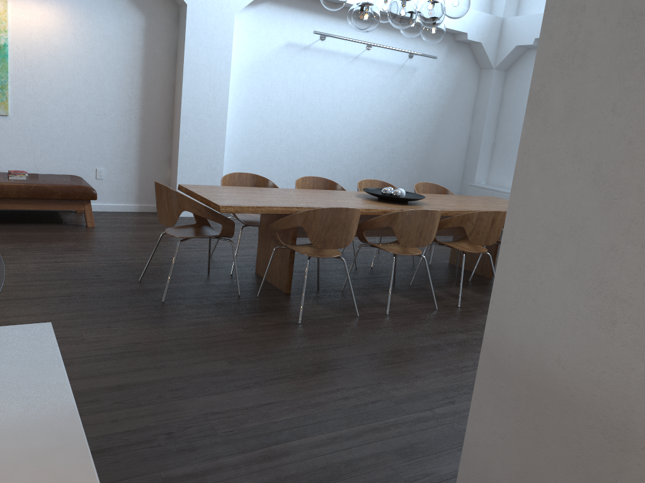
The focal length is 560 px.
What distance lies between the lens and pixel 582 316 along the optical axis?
61.0 inches

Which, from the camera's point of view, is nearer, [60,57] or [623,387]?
[623,387]

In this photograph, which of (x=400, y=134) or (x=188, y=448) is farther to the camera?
(x=400, y=134)

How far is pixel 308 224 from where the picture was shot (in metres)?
3.87

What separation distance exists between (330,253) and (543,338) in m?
2.59

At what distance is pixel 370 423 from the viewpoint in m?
2.72

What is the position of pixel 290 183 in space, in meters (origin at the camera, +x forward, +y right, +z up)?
(8.17, -0.47, 0.85)

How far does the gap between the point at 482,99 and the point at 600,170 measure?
335 inches

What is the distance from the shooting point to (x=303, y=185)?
18.6 ft

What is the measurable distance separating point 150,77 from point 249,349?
464 centimetres

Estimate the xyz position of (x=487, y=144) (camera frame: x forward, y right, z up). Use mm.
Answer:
(9601, 2831, 1673)

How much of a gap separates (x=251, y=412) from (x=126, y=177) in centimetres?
502

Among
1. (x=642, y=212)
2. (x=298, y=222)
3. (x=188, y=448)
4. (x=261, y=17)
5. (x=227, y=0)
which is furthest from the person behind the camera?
(x=261, y=17)

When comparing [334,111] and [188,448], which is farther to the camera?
[334,111]

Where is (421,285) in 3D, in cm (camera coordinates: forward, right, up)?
(526, 93, -41)

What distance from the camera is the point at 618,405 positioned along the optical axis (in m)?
1.47

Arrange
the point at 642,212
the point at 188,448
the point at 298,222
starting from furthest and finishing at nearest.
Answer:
the point at 298,222 → the point at 188,448 → the point at 642,212

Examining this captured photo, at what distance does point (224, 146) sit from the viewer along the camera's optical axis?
720 cm

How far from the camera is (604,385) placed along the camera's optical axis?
1499mm

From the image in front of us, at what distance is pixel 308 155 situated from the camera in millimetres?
8213

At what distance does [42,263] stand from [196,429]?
2815 millimetres

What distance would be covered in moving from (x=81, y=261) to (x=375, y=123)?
17.2 feet

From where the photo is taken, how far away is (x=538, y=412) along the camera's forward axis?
168 cm
